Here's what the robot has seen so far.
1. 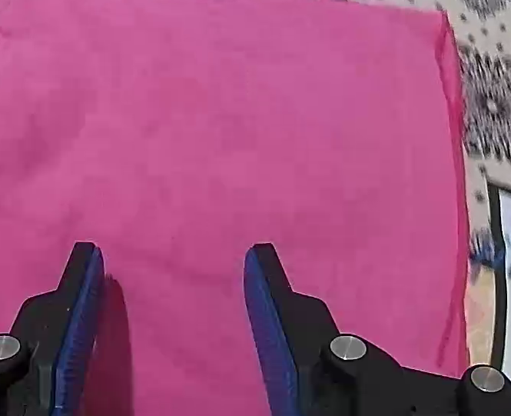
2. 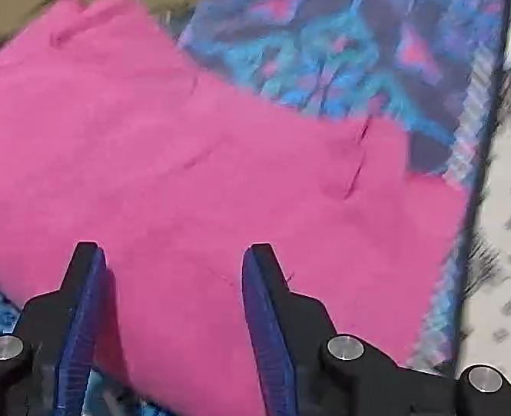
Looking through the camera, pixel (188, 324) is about 13.0 centimetres away.
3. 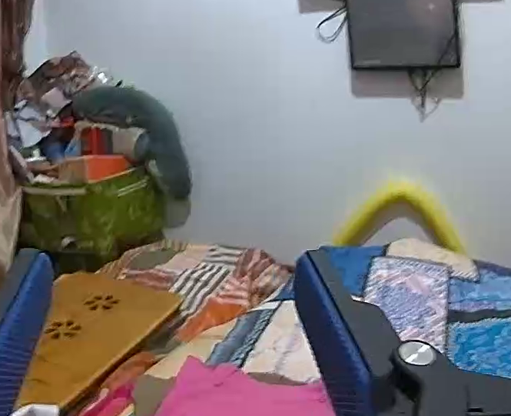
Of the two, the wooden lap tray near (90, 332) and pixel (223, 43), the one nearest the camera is the wooden lap tray near (90, 332).
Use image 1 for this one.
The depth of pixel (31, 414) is 6.6 centimetres.
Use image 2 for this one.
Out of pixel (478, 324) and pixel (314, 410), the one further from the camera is pixel (478, 324).
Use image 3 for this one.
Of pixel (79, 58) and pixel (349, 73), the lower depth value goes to pixel (349, 73).
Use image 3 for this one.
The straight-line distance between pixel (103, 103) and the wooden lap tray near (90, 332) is 123.6 centimetres.
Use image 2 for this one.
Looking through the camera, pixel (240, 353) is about 12.5 centimetres away.
